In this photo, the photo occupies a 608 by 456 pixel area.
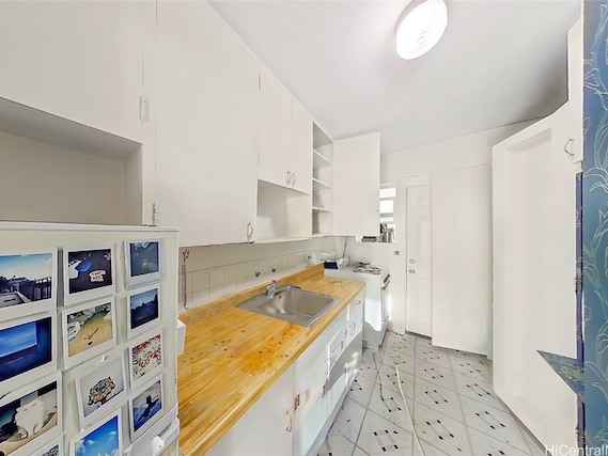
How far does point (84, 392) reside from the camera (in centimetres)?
32

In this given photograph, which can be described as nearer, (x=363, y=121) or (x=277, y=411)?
(x=277, y=411)

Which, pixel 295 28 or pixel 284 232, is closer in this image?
pixel 295 28

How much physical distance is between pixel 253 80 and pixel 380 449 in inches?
93.2

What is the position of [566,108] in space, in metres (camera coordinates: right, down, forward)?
(1.37, -0.63, 1.29)

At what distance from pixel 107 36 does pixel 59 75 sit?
0.19 m

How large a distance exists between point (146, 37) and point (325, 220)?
1.96 meters

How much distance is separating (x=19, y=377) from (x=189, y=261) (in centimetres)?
100

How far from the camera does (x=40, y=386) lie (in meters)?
0.28

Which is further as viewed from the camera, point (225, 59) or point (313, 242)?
point (313, 242)

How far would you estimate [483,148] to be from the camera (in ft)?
8.39

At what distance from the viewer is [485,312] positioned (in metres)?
2.55

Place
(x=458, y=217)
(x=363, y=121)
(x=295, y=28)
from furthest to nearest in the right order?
(x=458, y=217)
(x=363, y=121)
(x=295, y=28)

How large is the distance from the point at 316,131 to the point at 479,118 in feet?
5.00

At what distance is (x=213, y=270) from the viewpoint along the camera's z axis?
1370mm

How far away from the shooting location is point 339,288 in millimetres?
2034

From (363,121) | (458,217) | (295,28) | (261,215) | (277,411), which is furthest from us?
(458,217)

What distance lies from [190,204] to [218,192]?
0.16 m

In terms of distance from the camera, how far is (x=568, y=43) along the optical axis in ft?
4.06

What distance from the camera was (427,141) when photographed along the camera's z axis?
2.77m

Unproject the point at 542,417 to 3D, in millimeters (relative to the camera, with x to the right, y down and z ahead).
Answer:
(1537, 1235, 1574)

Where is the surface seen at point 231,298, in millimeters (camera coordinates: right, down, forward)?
(-495, 470, 1464)

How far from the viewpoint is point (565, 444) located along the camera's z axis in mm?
1351
